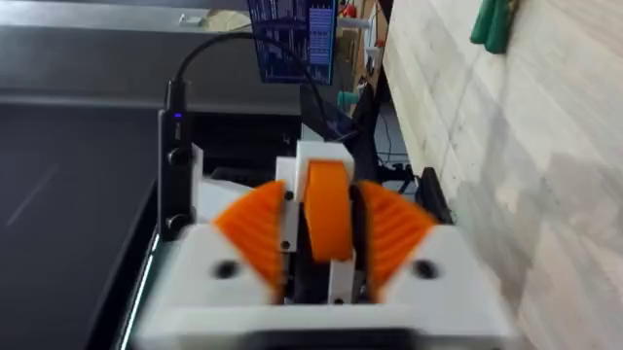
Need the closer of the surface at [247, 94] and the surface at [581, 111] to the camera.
The surface at [581, 111].
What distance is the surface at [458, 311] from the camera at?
0.3 feet.
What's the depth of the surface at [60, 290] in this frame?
6.6 feet.
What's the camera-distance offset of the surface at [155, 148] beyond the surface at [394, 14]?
6.5 feet.
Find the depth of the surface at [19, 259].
6.9 feet.
